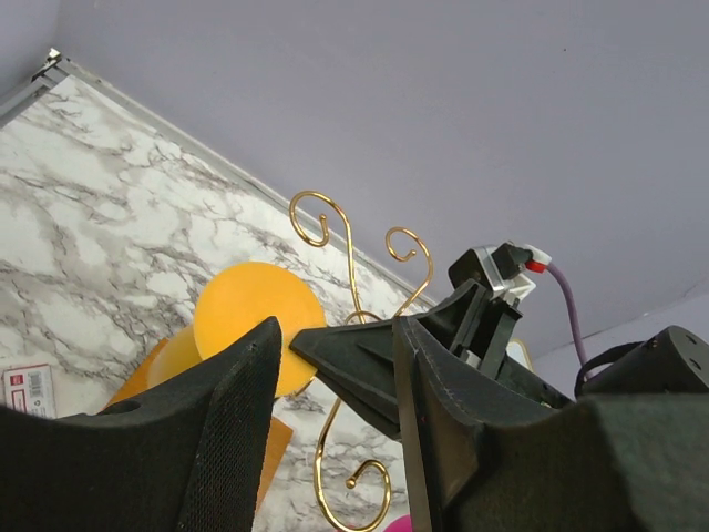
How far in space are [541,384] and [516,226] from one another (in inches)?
23.91

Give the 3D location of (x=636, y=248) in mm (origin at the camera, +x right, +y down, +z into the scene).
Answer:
(529, -44, 819)

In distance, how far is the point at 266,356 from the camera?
0.388 feet

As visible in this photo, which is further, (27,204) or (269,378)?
(27,204)

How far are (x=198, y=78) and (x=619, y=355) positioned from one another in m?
0.678

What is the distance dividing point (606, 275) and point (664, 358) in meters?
0.760

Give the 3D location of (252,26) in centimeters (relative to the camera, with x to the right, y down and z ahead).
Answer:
(-14.9, -34.4, 60.3)

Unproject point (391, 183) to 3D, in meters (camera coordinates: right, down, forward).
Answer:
(0.059, -0.158, 0.776)

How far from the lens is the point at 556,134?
669 mm

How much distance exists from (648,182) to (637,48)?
236 mm

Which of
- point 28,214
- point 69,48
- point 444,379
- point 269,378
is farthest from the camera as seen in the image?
point 69,48

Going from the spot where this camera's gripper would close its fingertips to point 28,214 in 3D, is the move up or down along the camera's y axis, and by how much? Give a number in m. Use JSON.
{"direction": "up", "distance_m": 0.087}

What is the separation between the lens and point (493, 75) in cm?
61.4

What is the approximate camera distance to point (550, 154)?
695mm

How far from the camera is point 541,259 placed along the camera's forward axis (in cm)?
31.2

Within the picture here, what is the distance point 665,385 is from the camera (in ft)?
0.688

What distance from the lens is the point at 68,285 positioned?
1.654ft

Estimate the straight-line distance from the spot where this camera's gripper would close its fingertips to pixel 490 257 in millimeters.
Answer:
197

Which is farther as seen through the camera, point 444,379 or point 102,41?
point 102,41

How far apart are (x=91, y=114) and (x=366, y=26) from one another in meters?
0.419

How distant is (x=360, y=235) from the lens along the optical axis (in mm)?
879

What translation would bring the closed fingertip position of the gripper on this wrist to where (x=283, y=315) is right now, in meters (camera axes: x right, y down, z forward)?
(-0.034, 0.005, 0.091)

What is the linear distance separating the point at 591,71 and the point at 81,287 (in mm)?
719

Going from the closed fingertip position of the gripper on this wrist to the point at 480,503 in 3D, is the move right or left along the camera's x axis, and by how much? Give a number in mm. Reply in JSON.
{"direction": "right", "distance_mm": 24}

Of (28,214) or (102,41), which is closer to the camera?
(28,214)

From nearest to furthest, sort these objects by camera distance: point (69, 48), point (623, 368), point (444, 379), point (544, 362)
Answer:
point (444, 379) < point (623, 368) < point (69, 48) < point (544, 362)

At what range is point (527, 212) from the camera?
0.786 m
